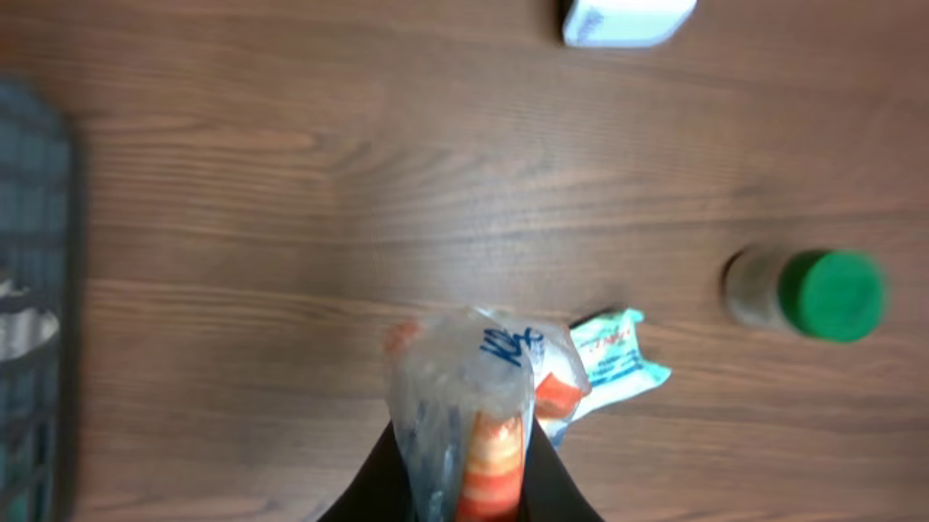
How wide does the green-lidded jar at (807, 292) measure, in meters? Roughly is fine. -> 0.06 m
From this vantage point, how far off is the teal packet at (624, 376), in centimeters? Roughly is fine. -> 37 cm
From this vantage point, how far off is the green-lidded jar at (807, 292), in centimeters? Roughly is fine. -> 32 cm
